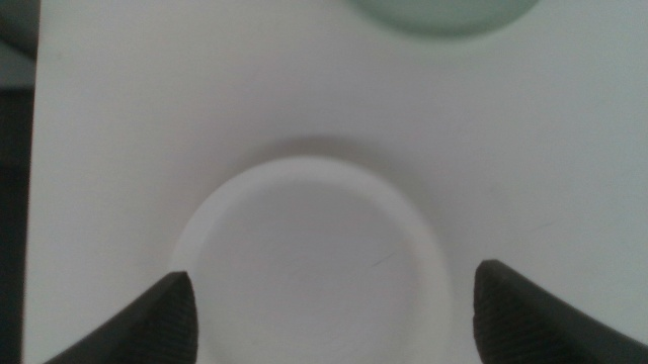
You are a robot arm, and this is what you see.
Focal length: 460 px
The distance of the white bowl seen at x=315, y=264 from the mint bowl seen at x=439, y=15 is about 20.6 cm.
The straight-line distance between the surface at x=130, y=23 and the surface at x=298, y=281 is 23.5 cm.
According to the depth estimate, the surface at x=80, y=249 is 32.8 cm from the camera.
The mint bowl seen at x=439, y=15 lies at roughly 34.4 cm from the camera.
